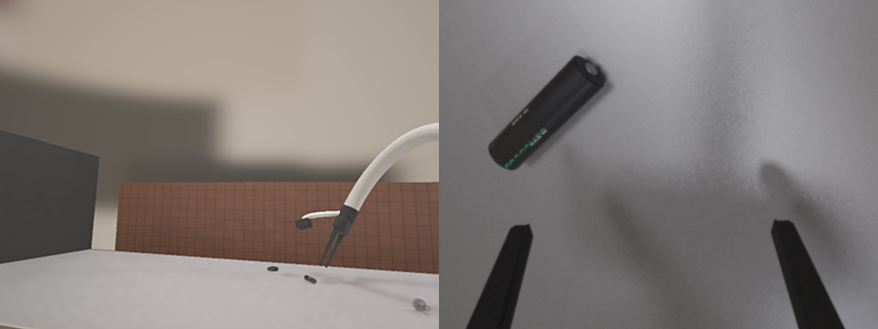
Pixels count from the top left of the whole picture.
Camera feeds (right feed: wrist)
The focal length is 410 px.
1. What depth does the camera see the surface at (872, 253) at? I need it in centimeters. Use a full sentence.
The z-distance from the camera to the surface at (872, 253) is 15.1 cm.
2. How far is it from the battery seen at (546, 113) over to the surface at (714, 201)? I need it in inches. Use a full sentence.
The distance from the battery seen at (546, 113) to the surface at (714, 201) is 2.7 in.
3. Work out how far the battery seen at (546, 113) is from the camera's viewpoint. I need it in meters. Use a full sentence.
The battery seen at (546, 113) lies at roughly 0.143 m from the camera.
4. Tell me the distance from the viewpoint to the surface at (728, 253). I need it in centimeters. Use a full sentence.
The distance between the lens and the surface at (728, 253) is 16.2 cm.
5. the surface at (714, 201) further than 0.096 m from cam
Yes
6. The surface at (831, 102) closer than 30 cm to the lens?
Yes
